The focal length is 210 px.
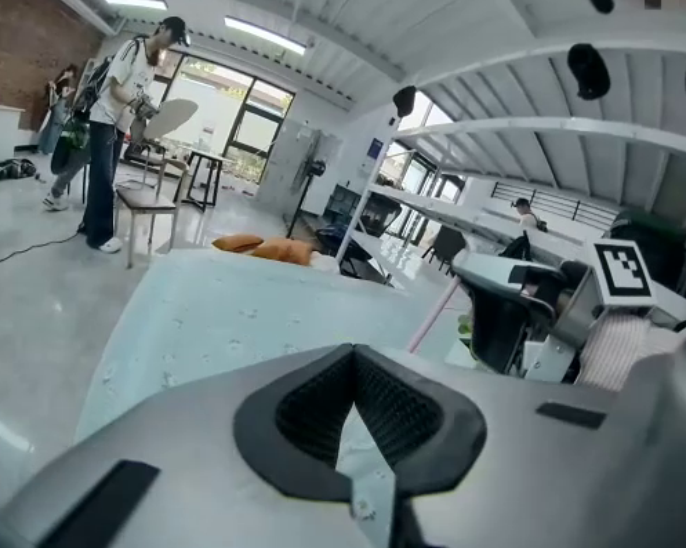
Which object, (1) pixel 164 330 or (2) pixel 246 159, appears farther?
(2) pixel 246 159

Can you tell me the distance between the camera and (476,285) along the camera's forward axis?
19.4 cm

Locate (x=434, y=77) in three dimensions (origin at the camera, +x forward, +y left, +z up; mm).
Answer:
(948, -604, 1271)

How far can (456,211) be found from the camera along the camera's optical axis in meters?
0.762

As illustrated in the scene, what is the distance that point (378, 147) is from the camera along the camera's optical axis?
4129mm

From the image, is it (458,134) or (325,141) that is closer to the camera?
(458,134)

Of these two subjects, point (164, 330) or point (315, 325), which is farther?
point (315, 325)

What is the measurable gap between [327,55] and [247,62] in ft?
5.983

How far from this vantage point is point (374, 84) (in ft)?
8.800

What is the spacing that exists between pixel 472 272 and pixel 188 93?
5385mm

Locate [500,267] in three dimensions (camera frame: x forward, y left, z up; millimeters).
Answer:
(170, -149, 3)

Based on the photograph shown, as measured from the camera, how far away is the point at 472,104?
3.335ft

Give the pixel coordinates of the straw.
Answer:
(432, 316)

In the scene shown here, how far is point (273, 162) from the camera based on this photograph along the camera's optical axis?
135.95 inches

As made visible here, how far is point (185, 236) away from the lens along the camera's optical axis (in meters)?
1.798

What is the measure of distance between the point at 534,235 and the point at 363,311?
1.826ft

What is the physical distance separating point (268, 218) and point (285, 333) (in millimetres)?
3317

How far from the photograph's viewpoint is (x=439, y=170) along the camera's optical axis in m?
1.554
